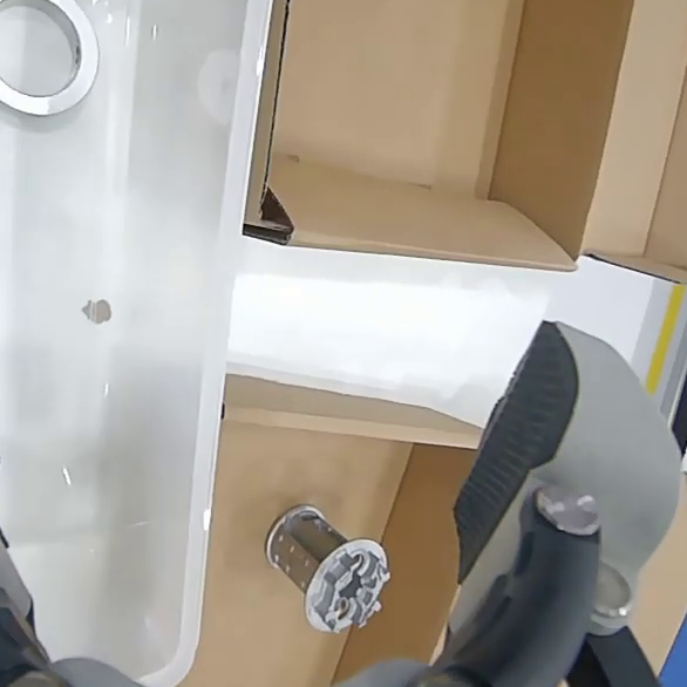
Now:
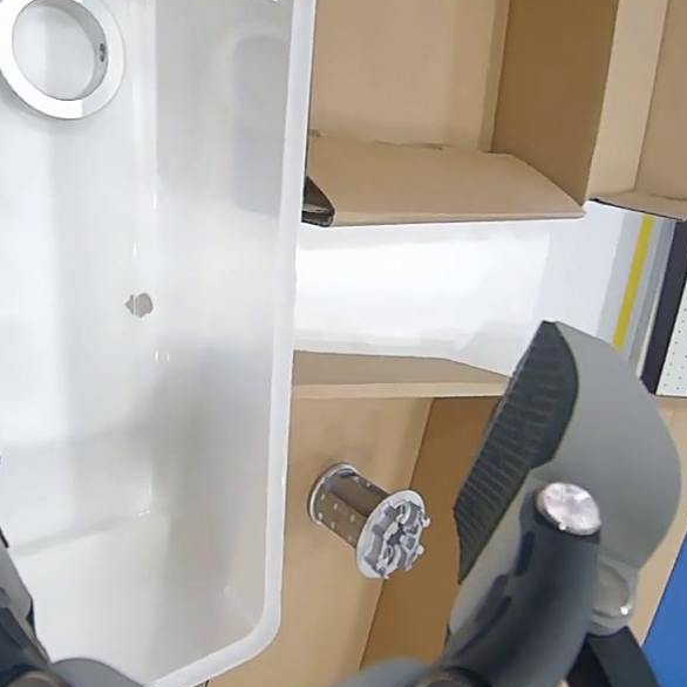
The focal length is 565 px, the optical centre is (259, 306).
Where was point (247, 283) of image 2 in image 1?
[188, 293]
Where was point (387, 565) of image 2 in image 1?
[339, 618]
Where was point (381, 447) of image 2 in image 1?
[351, 493]
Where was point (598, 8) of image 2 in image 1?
[601, 60]
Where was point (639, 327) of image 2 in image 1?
[659, 409]
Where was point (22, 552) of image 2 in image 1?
out of view
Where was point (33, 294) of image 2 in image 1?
out of view
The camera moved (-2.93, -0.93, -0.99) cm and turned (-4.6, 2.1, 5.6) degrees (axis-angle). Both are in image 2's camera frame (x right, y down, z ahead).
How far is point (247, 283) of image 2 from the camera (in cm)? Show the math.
Same point in image 1: (188, 293)
Lens distortion: small
Without the rotation = (188, 293) rotated by (4.6, -2.1, -5.6) degrees = (163, 255)
Parallax in x = 163 - 247 = -84 px
Pixels from centre = 163 - 259 = -96 px
Depth = (focal length · move right - pixels from centre · move ahead) / parallax = (565 · (-2.93) - (-96) · (-0.99)) / (-84) = (-1655.45 - 95.04) / (-84) = -1750.49 / (-84) = 20.8 cm
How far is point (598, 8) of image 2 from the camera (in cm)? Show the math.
Same point in image 1: (601, 60)
Lens distortion: too large to triangulate
Estimated depth ≈ 30.7 cm
